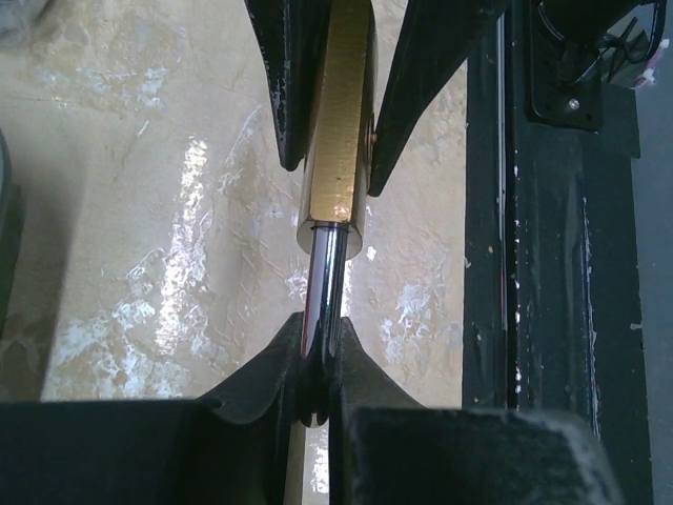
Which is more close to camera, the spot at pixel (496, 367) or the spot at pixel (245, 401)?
the spot at pixel (245, 401)

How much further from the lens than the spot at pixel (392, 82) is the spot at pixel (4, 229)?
122mm

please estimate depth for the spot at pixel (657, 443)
301mm

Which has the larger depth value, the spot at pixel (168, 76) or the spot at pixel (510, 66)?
the spot at pixel (510, 66)

